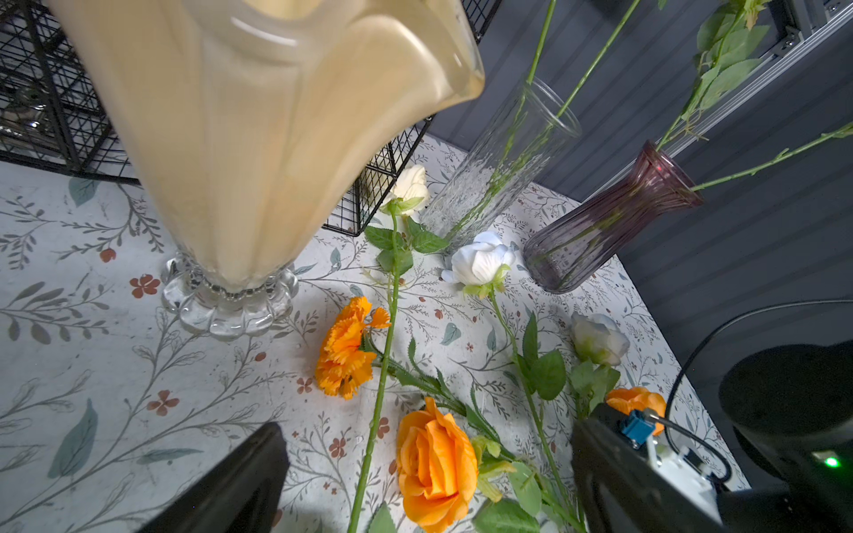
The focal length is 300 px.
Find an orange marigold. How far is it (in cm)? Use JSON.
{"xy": [344, 369], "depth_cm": 21.7}
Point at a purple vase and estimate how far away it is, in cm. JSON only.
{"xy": [570, 248], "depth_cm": 44.0}
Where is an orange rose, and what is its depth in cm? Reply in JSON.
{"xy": [436, 458], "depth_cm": 18.3}
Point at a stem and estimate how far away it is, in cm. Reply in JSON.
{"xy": [386, 358], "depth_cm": 26.1}
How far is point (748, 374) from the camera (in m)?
0.18
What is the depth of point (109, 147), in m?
0.24
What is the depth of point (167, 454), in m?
0.17
